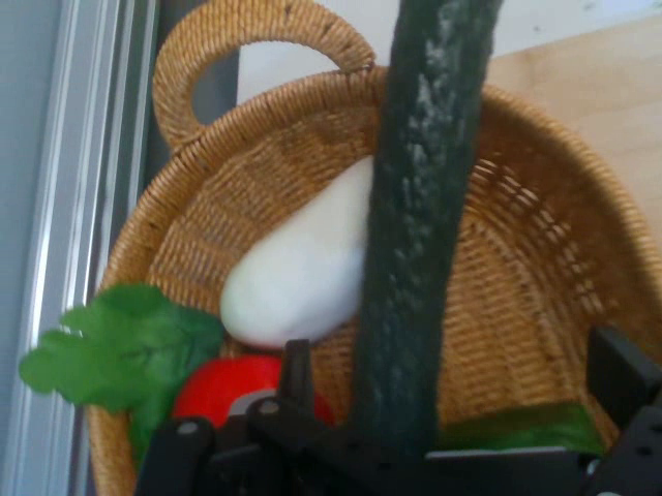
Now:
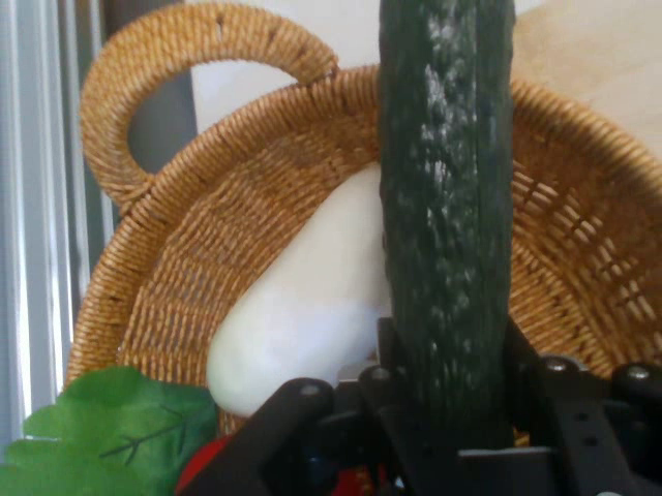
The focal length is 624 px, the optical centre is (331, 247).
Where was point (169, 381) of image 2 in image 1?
[184, 306]
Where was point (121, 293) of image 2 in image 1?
[158, 222]
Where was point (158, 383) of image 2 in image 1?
[176, 306]
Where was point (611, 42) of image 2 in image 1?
[604, 82]
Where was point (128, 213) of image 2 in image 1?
[178, 154]
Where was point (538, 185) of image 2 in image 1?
[522, 189]
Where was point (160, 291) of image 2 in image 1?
[189, 228]
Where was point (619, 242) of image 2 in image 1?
[581, 245]
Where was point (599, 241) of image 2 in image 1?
[565, 242]
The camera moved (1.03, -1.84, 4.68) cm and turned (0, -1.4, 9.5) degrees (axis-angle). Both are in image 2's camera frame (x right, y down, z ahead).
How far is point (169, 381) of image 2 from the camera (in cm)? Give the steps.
In image 1: (184, 306)
Lens distortion: small
Corrected for the turn = (184, 306) rotated by (0, 1.4, -9.5) degrees = (212, 328)
Disparity in y = 328 - 381 = -53 px
Pixels from centre = 328 - 247 = 81 px
Depth = (focal length * move down - pixels from centre * move ahead) / disparity = (624 * (-1.84) - 81 * 4.68) / (-53) = (-1148.16 - 379.08) / (-53) = -1527.24 / (-53) = 28.8 cm
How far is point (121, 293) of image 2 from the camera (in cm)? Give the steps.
In image 1: (158, 222)
Lens distortion: small
Corrected for the turn = (158, 222) rotated by (0, 1.4, -9.5) degrees = (173, 250)
Disparity in x = 173 - 121 = 52 px
Pixels from centre = 173 - 331 = -158 px
Depth = (focal length * move right - pixels from centre * move ahead) / disparity = (624 * 1.03 - (-158) * 4.68) / 52 = (642.72 - (-739.44)) / 52 = 1382.16 / 52 = 26.6 cm
